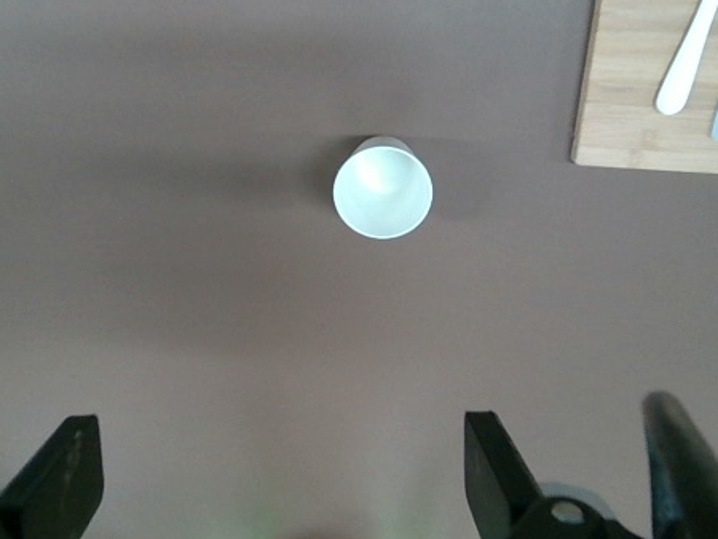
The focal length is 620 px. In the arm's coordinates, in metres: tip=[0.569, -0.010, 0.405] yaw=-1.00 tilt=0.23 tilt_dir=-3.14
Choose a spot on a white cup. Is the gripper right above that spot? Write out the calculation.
White cup: pixel (385, 185)
Spot straight below the gripper: (362, 124)
Offset right in the picture: about 0.022 m
Offset up in the picture: about -0.046 m
Picture right, in the arm's axes = (cos(yaw), sin(yaw)) = (cos(-1.00), sin(-1.00)) = (0.540, -0.841)
Picture up, in the arm's axes = (-sin(yaw), cos(yaw)) = (0.841, 0.540)
Move = offset right * picture right + offset up * picture up = 0.022 * (0.540, -0.841) + (-0.046) * (0.841, 0.540) = (-0.027, -0.043) m
New position = tip + move = (0.569, -0.010) + (-0.027, -0.043) = (0.542, -0.053) m
Length of the move = sqrt((-0.027)^2 + (-0.043)^2) = 0.051 m
Lined up (within 0.02 m)? 0.051 >= 0.02, so no
